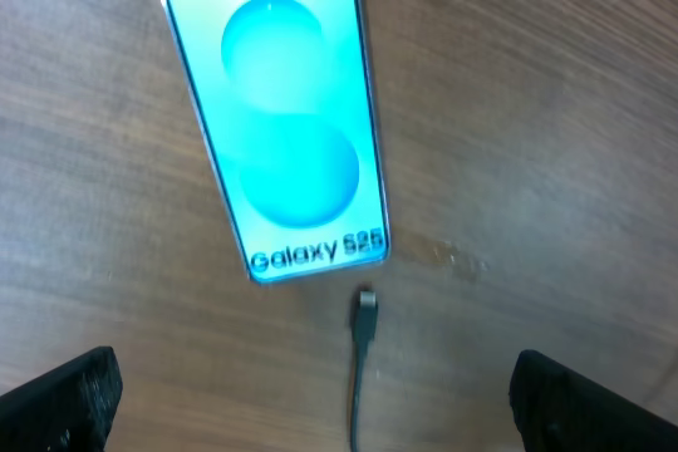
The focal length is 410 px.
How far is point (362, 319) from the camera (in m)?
0.218
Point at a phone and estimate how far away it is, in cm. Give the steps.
Location: (273, 52)
Opposite edges: (205, 142), (375, 121)
Size in pixels = sqrt((375 - 205)**2 + (142 - 121)**2) = 171 px
True size ~ 7.2 cm
Distance from the camera = focal length * true size / size in pixels = 410 * 7.2 / 171 = 17.3 cm
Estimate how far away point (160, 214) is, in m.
0.187
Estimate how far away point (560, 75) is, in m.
0.180
